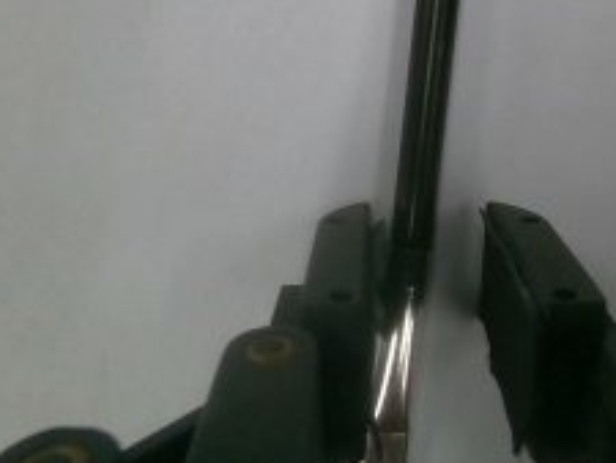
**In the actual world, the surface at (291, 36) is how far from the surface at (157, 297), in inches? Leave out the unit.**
2.1

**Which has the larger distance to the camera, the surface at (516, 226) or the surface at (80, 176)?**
surface at (80, 176)

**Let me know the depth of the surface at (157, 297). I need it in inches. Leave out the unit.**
4.4

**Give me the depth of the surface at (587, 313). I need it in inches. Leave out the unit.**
2.6

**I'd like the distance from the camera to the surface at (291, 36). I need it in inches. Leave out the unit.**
4.1

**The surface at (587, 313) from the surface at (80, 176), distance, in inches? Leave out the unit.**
3.5

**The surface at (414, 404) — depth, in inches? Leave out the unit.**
4.4

